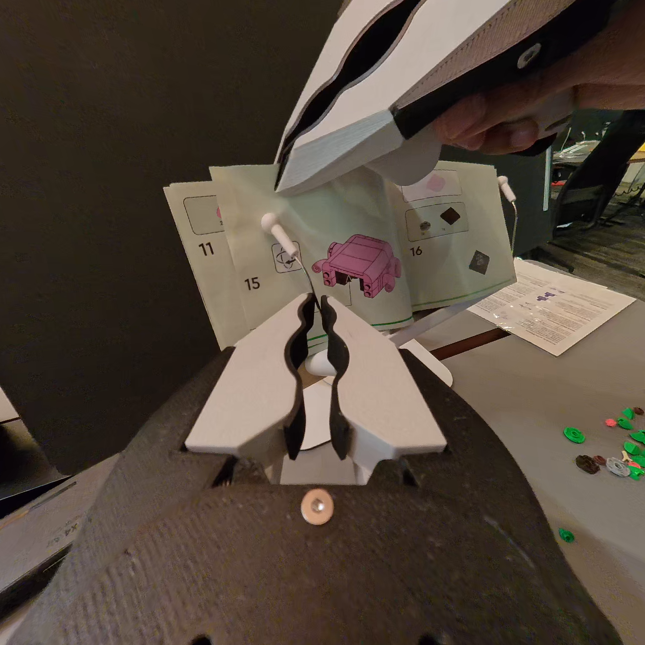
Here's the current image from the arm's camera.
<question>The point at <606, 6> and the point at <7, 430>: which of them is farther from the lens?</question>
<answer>The point at <7, 430>, it's more distant.</answer>
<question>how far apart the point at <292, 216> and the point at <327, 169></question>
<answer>It's about 37mm.</answer>
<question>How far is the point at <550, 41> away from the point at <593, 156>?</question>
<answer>About 2134mm apart.</answer>
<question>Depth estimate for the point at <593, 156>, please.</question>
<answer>The camera is 1457mm from the point at <593, 156>.</answer>
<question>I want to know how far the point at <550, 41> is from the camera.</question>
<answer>Estimated at 72mm.</answer>
